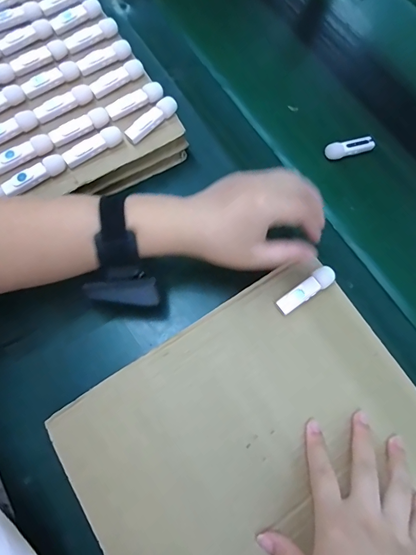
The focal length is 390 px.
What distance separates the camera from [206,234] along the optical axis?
319mm

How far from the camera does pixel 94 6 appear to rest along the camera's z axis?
1.493 ft

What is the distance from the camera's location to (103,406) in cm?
35.5

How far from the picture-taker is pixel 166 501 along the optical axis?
337mm

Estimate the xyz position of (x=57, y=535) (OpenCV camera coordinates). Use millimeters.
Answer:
(-127, 218, 351)

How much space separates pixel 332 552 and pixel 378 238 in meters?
0.309

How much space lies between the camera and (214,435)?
35.4cm

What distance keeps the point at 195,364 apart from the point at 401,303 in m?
0.236

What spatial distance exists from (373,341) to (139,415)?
0.750 feet

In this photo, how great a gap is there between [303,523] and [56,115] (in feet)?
1.507

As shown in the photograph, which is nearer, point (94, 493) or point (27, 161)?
point (94, 493)

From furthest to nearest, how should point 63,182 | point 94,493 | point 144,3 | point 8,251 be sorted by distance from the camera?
point 144,3 → point 63,182 → point 94,493 → point 8,251

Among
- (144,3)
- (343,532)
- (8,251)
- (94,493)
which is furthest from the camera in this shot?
(144,3)

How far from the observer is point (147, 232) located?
0.326 metres

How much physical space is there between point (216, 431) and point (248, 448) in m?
0.031

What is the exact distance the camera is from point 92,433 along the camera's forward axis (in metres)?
0.348

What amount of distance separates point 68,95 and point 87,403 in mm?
318

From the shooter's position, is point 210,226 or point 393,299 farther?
point 393,299

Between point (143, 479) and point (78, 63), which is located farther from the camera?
point (78, 63)

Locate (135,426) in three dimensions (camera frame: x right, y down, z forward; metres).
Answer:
(-0.063, 0.131, 0.354)

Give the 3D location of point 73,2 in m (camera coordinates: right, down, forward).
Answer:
(-0.164, -0.335, 0.455)

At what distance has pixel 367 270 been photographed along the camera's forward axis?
43.5cm

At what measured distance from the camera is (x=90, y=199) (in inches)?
13.11
